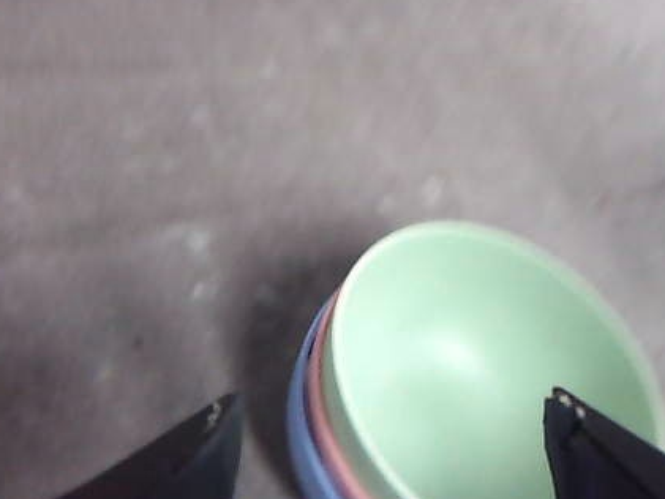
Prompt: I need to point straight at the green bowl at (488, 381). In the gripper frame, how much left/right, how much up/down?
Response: right 4.9 centimeters, then down 11.5 centimeters

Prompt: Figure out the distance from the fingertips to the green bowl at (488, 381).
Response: 25.0 centimeters

